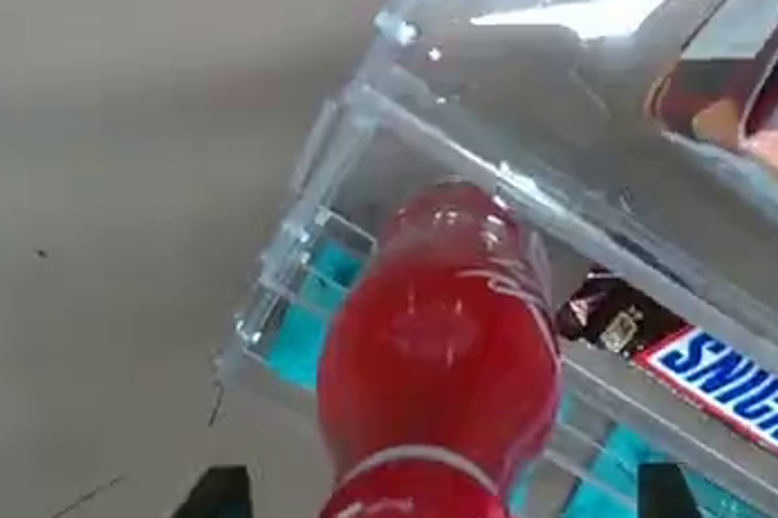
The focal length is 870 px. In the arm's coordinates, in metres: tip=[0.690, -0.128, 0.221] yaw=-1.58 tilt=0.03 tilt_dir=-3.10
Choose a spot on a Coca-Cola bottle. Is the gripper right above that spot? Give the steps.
Coca-Cola bottle: pixel (424, 436)
Going straight down, the gripper lands at: (450, 485)
Offset right in the image ≈ -0.002 m
Offset up in the image ≈ 0.020 m
Image right, in the arm's axes = (cos(yaw), sin(yaw)) = (cos(-1.58), sin(-1.58)) = (-0.009, -1.000)
Image up, in the arm's axes = (-sin(yaw), cos(yaw)) = (1.000, -0.009)
Move = offset right · image right + offset up · image up = -0.002 · (-0.009, -1.000) + 0.020 · (1.000, -0.009) = (0.020, 0.002) m
Goal = tip + move = (0.690, -0.128) + (0.020, 0.002) = (0.710, -0.126) m
Distance to move = √(0.020² + 0.002²) = 0.02010 m
Lined up (within 0.02 m)? 0.02010 ≥ 0.02, so no
